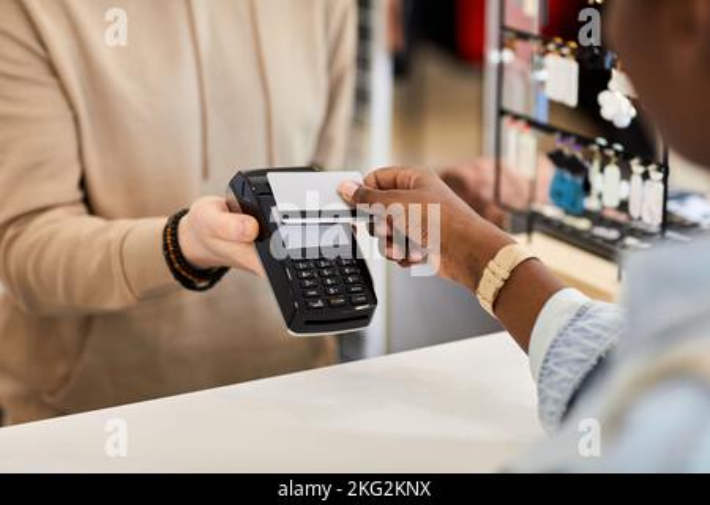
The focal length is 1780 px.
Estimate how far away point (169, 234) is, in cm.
168.7
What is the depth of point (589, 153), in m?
1.850
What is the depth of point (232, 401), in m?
1.559
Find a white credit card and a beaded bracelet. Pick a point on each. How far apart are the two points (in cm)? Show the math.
White credit card: at (311, 196), depth ~ 156.9 cm
Beaded bracelet: at (182, 264), depth ~ 169.4 cm
Gap in the image plane ~ 14.0 cm
Depth gap = 169.4 - 156.9 = 12.5 cm
Total distance = sqrt(gap in the image plane**2 + depth gap**2) = sqrt(14.0**2 + 12.5**2) = 18.8 cm
